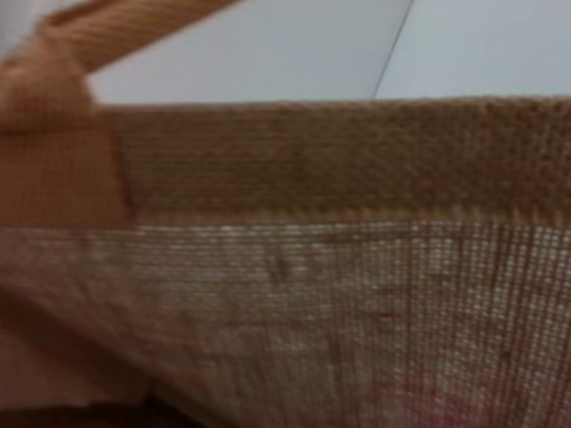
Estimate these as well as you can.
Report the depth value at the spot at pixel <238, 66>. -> About 73.8 cm
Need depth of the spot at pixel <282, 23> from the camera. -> About 73.7 cm
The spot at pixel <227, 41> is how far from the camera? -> About 71.9 cm
